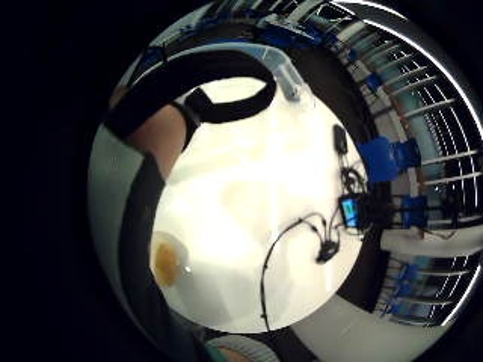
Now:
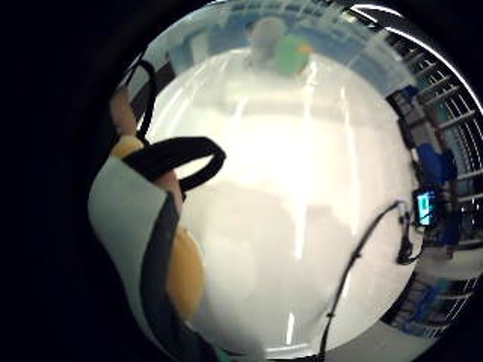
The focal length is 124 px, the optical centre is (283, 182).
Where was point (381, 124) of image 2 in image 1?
[297, 142]
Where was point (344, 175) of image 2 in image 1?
[239, 203]
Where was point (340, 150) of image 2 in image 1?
[237, 182]
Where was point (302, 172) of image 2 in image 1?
[207, 204]
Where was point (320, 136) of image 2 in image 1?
[221, 174]
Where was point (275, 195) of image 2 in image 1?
[193, 219]
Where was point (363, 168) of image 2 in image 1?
[259, 194]
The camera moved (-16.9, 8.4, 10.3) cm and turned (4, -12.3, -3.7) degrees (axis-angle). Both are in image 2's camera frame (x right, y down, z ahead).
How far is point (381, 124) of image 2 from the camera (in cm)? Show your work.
Match in image 1: (297, 142)
Lens distortion: too large to triangulate
Depth: about 27.9 cm
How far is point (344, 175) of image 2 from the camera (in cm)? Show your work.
Match in image 1: (239, 203)
Lens distortion: too large to triangulate
Depth: about 22.0 cm
